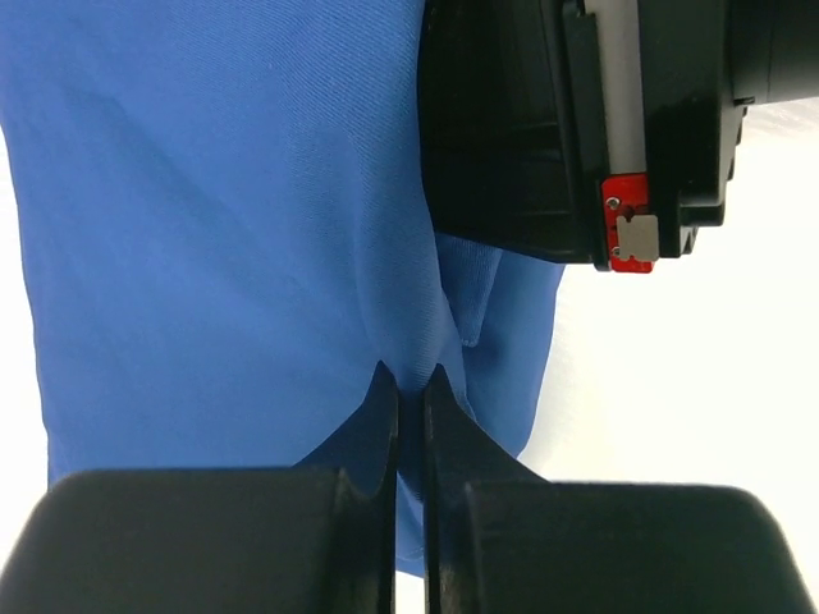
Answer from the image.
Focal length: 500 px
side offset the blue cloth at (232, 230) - 5.9 centimeters to the left
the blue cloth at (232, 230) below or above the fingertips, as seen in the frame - above
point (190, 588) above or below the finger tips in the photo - below
